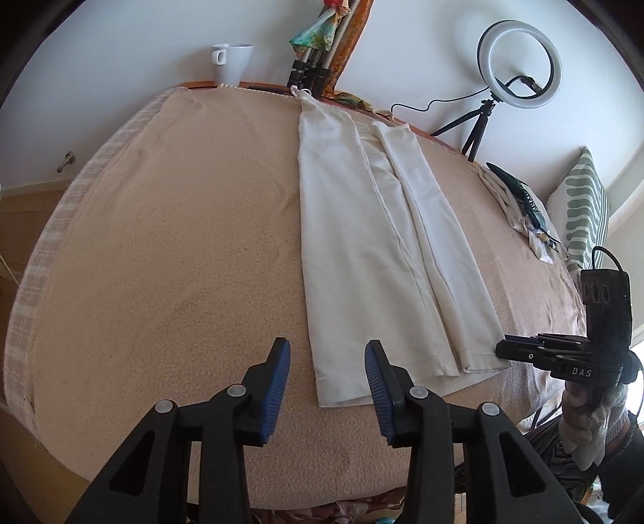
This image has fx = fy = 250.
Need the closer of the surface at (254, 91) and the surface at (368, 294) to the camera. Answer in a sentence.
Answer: Pretty sure it's the surface at (368, 294).
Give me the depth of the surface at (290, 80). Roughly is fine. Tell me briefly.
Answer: About 38 centimeters from the camera.
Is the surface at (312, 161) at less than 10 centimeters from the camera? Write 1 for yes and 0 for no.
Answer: 0
